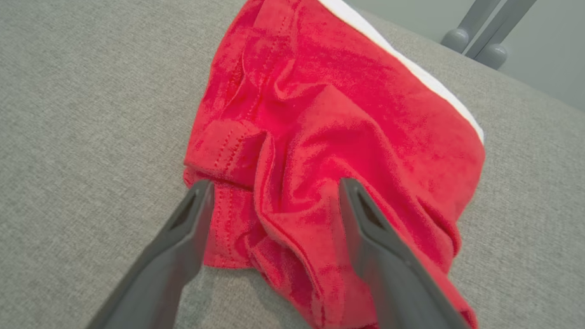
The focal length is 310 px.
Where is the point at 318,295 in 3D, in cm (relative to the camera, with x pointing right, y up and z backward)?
(0.9, -4.6, -11.2)

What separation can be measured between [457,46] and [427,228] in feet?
1.833

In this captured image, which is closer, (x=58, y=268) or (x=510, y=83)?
(x=58, y=268)

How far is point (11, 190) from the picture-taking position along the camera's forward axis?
15.4 cm

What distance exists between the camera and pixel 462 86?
27.1 cm

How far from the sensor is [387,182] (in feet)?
0.461

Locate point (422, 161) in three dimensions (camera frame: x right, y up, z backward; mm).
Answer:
(65, 2, -163)

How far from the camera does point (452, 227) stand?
0.480 ft

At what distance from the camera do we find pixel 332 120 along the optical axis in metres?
0.137

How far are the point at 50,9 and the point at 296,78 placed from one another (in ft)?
0.722

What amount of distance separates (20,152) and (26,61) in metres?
0.078

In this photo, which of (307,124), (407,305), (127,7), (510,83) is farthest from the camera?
(510,83)

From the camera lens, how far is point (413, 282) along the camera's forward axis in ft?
0.241

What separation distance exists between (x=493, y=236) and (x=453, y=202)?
2.28 inches

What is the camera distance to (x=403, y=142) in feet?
0.542

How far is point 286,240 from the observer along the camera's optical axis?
4.56 inches

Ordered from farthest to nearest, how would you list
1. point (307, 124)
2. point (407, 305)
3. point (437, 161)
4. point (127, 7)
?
point (127, 7) → point (437, 161) → point (307, 124) → point (407, 305)

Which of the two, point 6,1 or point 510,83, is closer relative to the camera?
point 6,1

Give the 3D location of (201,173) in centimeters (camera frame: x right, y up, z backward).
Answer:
(-4.3, -0.4, -14.4)

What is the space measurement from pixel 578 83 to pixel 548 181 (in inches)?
18.23

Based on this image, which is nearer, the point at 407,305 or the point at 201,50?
the point at 407,305

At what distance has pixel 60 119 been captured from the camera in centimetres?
17.9

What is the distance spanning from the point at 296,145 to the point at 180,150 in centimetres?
8.4
